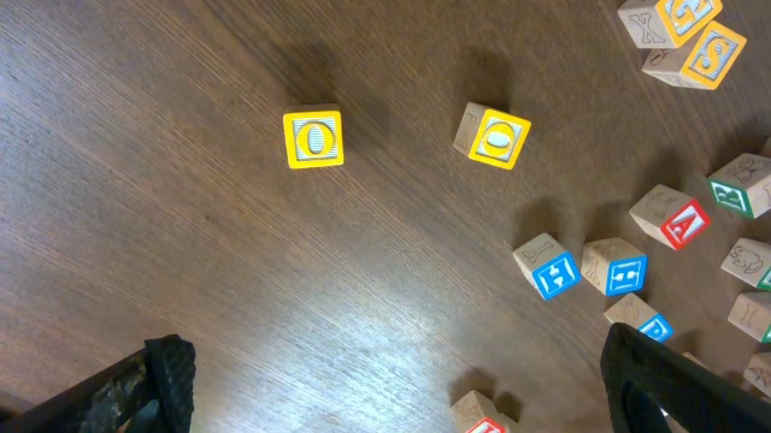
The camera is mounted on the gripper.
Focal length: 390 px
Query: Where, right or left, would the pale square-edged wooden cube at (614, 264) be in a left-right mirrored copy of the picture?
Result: left
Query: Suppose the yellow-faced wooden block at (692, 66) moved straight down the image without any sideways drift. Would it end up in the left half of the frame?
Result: no
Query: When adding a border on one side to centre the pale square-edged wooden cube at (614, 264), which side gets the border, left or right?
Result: right
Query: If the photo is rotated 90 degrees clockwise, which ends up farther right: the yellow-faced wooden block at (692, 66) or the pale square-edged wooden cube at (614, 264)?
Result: the yellow-faced wooden block
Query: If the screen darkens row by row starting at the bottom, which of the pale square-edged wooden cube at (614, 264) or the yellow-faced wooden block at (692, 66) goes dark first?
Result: the pale square-edged wooden cube
